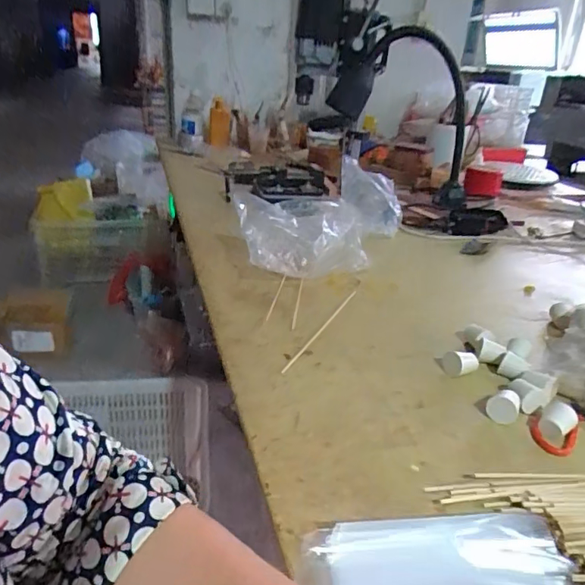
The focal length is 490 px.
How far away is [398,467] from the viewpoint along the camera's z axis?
433 mm

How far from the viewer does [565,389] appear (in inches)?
21.23

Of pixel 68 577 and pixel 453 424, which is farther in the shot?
pixel 453 424

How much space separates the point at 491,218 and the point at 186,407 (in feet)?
2.764

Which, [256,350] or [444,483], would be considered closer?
[444,483]

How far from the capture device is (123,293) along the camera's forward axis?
6.183 ft

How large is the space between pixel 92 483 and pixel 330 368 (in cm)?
31.4

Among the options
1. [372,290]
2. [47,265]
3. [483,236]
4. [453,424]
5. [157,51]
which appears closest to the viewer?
[453,424]

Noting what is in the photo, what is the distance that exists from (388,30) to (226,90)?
0.564 meters

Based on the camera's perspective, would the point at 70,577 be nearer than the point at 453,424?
Yes

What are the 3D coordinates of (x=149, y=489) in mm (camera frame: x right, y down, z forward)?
(-96, 132, 328)

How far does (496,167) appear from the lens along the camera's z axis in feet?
4.855

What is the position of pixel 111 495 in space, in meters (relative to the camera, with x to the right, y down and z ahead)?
(-0.117, 0.131, 0.317)

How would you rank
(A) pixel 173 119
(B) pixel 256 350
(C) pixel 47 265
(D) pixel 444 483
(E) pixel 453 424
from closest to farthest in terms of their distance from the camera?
(D) pixel 444 483
(E) pixel 453 424
(B) pixel 256 350
(A) pixel 173 119
(C) pixel 47 265

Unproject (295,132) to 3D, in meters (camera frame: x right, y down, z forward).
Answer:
(0.011, -0.519, 1.596)

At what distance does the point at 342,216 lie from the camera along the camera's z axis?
863 mm

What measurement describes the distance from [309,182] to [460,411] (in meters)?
0.659

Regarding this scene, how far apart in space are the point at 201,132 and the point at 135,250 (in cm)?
59.1

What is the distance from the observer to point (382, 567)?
0.344 meters

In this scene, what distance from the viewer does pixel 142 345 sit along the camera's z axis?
6.272 feet

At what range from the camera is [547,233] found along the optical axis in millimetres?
1094

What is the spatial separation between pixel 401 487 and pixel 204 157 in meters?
1.157

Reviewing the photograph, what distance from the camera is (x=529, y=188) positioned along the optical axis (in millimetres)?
1406
